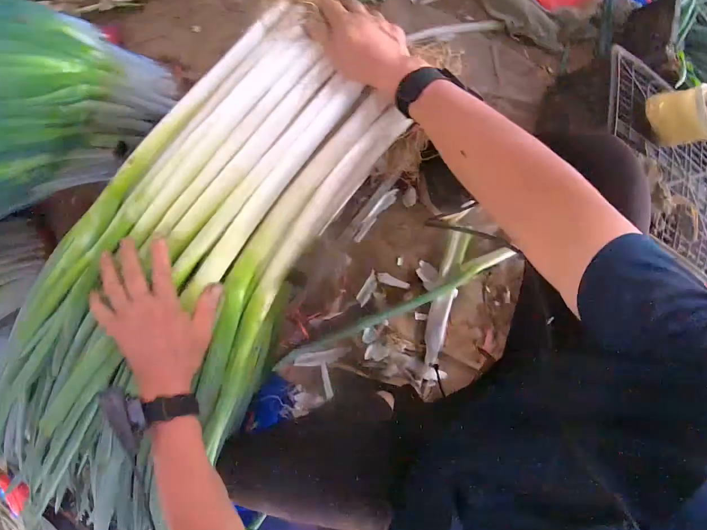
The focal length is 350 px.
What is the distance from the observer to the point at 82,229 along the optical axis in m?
0.34

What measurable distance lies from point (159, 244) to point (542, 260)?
14.79 inches

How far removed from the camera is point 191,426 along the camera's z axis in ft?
0.97

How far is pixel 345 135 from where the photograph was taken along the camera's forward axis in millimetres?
374

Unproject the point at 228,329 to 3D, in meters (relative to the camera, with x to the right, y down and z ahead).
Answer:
(-0.138, 0.070, 0.359)

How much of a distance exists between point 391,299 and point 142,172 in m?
0.58

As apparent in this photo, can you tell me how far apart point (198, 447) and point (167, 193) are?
280 mm

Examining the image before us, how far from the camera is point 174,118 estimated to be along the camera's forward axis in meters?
0.35

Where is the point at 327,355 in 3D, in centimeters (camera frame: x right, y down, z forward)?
(-6.2, 21.1, 79.5)

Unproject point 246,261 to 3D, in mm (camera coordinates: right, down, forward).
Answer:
(-117, -5, 368)

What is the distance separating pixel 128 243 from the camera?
33.7cm

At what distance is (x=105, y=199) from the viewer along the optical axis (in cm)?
34.5

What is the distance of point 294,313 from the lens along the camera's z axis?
79.3 cm

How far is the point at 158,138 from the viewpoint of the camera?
351 mm

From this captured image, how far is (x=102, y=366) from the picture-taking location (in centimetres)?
31.2

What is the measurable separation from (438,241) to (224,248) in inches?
20.22

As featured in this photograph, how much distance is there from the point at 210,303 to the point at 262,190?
5.38 inches
